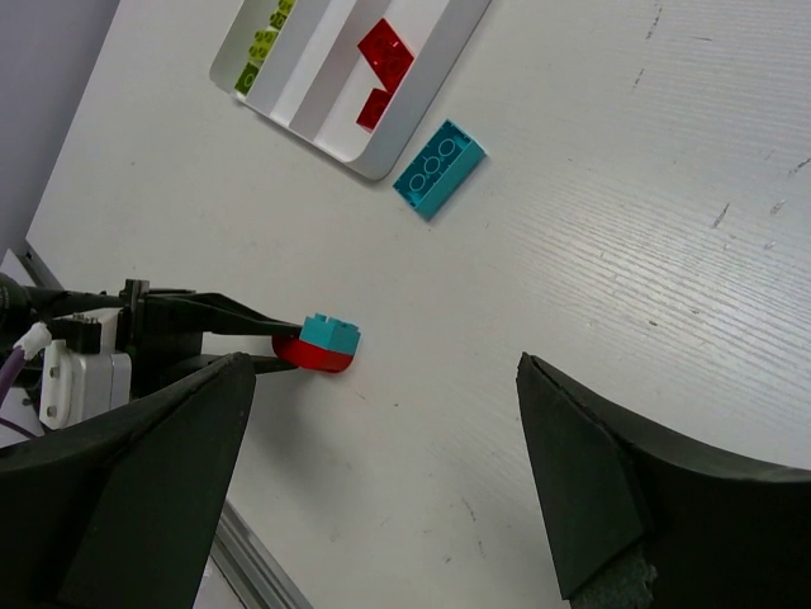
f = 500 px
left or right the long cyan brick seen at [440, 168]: right
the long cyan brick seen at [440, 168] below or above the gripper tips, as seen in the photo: above
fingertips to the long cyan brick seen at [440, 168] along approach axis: 22 cm
